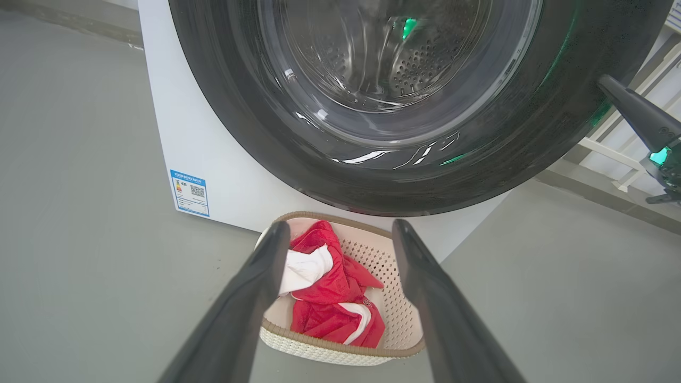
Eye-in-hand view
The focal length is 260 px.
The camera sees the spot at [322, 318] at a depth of 18.0 inches.
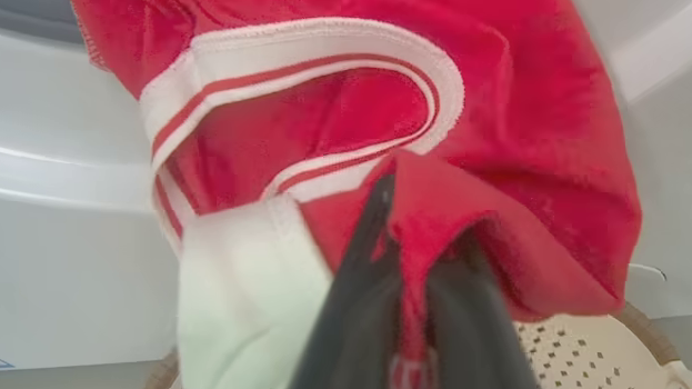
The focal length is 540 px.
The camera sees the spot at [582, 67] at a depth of 6.0 inches.
